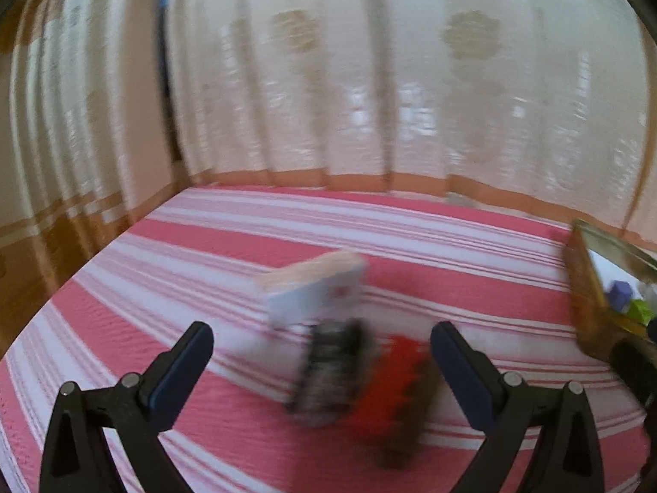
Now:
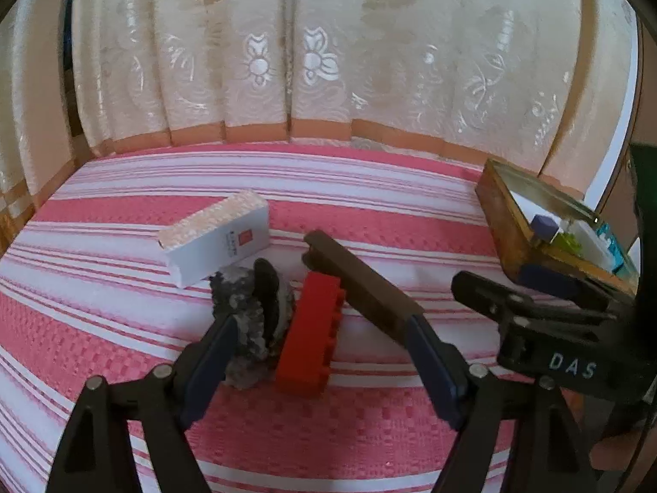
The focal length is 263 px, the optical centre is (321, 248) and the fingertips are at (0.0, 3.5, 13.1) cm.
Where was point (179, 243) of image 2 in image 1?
[279, 291]
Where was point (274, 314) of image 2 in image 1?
[358, 366]
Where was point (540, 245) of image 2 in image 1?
[612, 315]
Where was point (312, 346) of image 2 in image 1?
[387, 398]
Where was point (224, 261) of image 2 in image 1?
[318, 310]
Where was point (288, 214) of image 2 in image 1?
[382, 271]
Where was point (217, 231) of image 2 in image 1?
[315, 284]
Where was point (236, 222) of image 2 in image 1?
[332, 279]
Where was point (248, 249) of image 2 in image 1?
[341, 302]
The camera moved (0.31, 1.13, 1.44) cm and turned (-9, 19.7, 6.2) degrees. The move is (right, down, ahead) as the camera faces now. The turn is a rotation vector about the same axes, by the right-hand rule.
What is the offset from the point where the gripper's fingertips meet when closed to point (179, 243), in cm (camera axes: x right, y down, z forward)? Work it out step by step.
Match in image 1: (279, 291)
Lens distortion: too large to triangulate
Depth ≈ 14.0 cm
Right of the camera ≈ -8.4 cm
Down from the camera ≈ -0.3 cm
From the fingertips = (right, down, depth) - fingertips = (-8.4, -0.3, 14.0) - (0.0, 3.5, 13.1) = (-8.4, -3.8, 0.9) cm
Between the fingers? no
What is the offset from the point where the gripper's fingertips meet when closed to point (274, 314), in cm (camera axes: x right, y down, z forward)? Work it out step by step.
Match in image 1: (358, 366)
Lens distortion: small
Corrected for the turn = (358, 366) rotated by (9, -19.7, -6.2) degrees = (277, 320)
Disparity in y = 320 - 314 = 6 px, too small to triangulate
Depth ≈ 12.0 cm
Right of the camera = (x - centre x) * depth / focal length = (274 - 321) * 12.0 / 263 = -2.1 cm
Down from the camera = (y - centre y) * depth / focal length = (314 - 248) * 12.0 / 263 = 3.0 cm
From the fingertips = (right, down, depth) - fingertips = (-2.1, 3.0, 12.0) - (0.0, 3.5, 13.1) = (-2.1, -0.5, -1.1) cm
Between the fingers? maybe
